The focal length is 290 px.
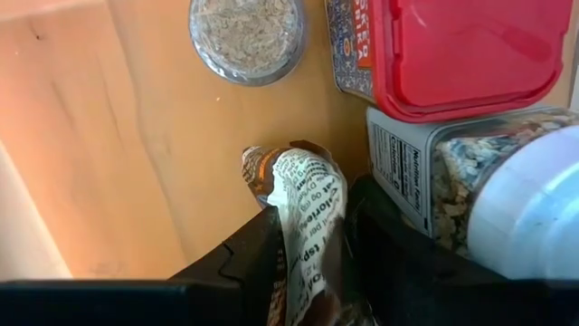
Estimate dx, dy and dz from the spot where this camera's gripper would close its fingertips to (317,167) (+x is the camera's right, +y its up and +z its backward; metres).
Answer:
(-0.002, 0.018, 0.013)

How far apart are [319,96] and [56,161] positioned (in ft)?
0.49

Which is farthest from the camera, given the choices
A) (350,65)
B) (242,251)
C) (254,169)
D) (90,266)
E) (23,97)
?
(90,266)

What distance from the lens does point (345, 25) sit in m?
0.10

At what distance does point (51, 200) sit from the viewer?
0.17 metres

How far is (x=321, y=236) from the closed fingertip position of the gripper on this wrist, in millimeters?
26

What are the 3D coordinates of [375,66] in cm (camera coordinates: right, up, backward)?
(2.1, 2.5, -7.4)

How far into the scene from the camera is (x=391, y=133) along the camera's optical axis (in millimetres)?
111

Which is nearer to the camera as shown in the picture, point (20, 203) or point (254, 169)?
point (254, 169)

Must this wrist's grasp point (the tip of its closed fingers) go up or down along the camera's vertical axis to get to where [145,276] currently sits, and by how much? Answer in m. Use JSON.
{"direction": "down", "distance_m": 0.052}

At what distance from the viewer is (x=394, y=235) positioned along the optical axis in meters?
0.08

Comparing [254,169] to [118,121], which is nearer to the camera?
[254,169]

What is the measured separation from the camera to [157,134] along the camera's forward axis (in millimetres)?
157

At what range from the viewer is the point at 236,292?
5.4 cm

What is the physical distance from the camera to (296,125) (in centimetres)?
15.6

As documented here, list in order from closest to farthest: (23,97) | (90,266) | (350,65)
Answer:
(350,65), (23,97), (90,266)

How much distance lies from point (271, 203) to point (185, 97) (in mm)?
80

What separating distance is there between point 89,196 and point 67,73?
6.8cm

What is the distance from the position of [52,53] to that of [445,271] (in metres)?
0.19

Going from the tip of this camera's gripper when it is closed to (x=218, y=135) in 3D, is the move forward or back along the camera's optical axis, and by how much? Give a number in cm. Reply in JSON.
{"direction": "forward", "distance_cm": 4.8}

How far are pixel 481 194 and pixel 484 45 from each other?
35 mm

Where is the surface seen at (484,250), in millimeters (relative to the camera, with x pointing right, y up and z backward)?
(42, -18, -63)

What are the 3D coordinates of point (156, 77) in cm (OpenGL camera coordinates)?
(-6.9, 4.5, -14.8)

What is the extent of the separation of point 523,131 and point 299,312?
0.07m

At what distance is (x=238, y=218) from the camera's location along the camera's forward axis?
6.84 inches

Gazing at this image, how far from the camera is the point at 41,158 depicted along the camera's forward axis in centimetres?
16.0

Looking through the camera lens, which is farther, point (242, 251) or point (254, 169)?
point (254, 169)
